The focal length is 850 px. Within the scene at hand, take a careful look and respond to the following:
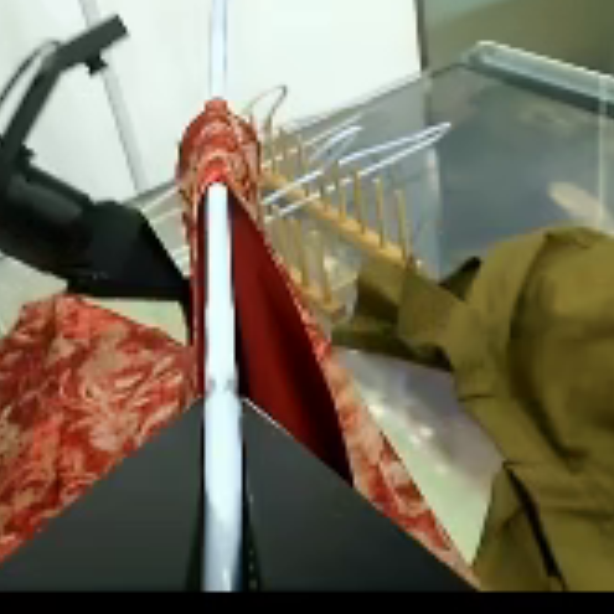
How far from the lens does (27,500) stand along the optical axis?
69.8 cm

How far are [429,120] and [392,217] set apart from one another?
0.267 m

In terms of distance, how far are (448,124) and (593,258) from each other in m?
0.472

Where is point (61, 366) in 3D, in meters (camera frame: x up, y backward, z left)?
(-0.058, -0.813, 0.239)

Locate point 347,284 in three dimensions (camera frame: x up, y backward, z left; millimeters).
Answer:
(25, -985, -46)

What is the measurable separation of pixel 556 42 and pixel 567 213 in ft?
5.212

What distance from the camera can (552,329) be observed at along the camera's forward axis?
0.779 metres

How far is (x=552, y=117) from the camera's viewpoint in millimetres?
1211

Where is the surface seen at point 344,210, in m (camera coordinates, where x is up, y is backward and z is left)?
(0.123, -1.097, -0.047)

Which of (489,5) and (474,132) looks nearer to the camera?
(474,132)

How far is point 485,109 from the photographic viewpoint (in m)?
1.268

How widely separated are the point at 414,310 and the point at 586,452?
19.9cm

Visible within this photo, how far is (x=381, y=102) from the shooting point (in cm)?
134.9

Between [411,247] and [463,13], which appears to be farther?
[463,13]

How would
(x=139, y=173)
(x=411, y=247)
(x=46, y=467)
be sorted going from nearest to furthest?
(x=46, y=467)
(x=411, y=247)
(x=139, y=173)

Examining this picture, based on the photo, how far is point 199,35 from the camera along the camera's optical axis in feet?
4.695

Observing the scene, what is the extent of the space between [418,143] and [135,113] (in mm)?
501

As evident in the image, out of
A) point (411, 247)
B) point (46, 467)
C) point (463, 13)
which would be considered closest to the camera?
point (46, 467)

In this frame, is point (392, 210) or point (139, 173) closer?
point (392, 210)

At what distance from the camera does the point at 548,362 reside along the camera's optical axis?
76.8 cm

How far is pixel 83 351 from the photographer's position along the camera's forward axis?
821mm

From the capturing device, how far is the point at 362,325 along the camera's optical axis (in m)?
0.914

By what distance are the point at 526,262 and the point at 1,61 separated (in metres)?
0.902
